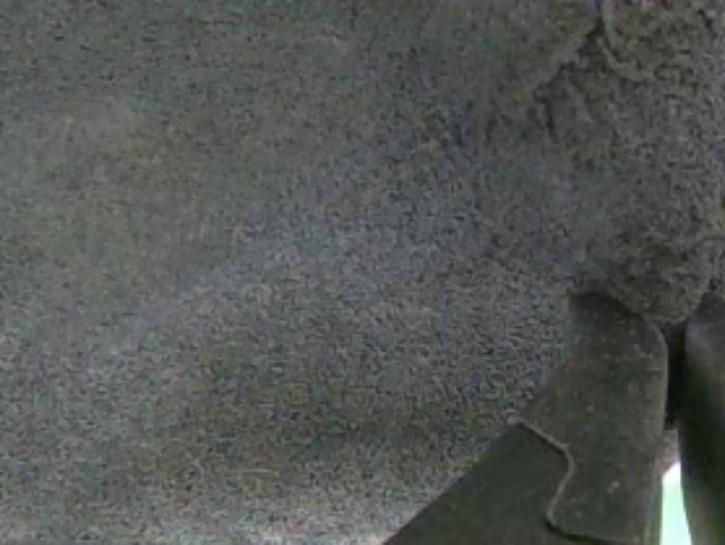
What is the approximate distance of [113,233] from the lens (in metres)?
0.133

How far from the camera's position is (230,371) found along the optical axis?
0.444 ft

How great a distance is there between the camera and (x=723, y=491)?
0.259ft

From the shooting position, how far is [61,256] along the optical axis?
5.37 inches

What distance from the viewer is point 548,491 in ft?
0.207

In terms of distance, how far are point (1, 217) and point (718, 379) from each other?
0.093 m

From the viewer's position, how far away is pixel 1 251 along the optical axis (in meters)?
0.137

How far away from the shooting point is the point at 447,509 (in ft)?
0.204

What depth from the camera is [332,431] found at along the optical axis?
0.437 feet

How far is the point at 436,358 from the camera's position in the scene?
12.5 cm

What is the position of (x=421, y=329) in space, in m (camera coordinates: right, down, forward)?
(0.007, 0.007, 0.125)

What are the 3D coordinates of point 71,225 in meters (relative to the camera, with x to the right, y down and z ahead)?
(-0.035, -0.006, 0.134)

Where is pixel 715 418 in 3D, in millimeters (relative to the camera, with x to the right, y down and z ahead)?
(28, 12, 80)
